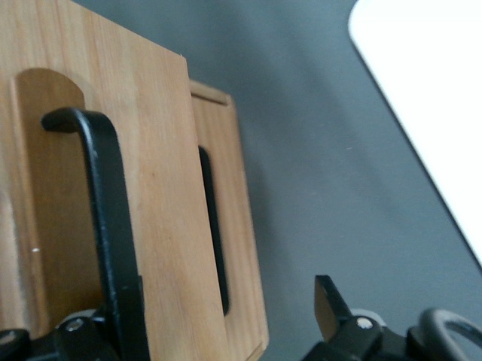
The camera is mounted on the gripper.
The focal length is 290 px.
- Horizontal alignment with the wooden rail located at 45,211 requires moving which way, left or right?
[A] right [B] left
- B
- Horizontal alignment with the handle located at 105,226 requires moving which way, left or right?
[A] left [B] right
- A
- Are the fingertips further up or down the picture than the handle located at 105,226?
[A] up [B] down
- B
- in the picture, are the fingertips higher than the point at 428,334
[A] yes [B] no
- A
